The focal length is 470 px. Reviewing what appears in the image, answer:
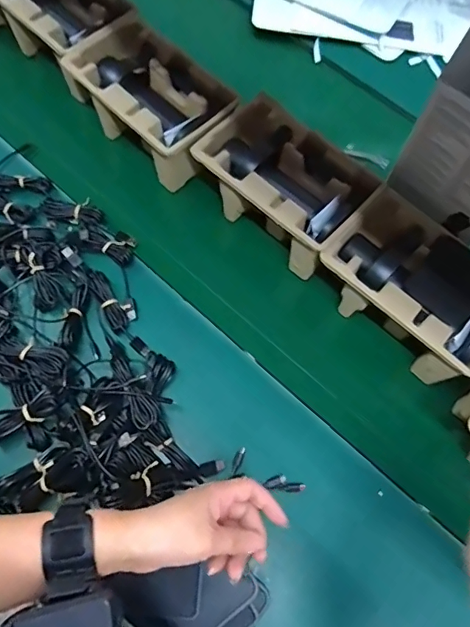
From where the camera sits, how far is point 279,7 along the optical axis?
85.0 centimetres

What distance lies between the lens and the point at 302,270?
662 mm

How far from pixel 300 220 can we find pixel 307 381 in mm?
337

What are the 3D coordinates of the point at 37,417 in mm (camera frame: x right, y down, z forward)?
(-229, 120, 544)

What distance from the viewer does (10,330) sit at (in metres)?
0.594

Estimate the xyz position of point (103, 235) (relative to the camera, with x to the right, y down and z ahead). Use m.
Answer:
(-0.189, -0.112, 0.676)

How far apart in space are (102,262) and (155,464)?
0.933 ft

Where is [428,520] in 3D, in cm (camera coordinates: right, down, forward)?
(22.6, 24.1, 54.7)

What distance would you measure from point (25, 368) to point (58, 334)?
0.189 ft

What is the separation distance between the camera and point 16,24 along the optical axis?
2.501ft

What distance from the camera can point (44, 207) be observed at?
663 millimetres

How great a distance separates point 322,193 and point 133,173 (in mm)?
337

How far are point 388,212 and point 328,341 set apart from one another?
239 millimetres

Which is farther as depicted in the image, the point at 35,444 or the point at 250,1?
the point at 250,1

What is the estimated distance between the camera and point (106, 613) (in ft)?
1.045

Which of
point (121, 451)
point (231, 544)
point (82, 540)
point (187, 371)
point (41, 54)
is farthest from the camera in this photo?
point (41, 54)

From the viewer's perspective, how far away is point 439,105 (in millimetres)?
541

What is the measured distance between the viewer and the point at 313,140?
64.9cm

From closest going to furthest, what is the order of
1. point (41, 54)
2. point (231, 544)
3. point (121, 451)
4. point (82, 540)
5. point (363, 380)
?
point (82, 540) < point (231, 544) < point (121, 451) < point (363, 380) < point (41, 54)

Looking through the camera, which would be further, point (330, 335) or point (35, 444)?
point (330, 335)

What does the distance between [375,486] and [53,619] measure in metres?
0.397

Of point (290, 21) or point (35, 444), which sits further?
point (290, 21)

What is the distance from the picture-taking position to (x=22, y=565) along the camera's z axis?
1.084ft
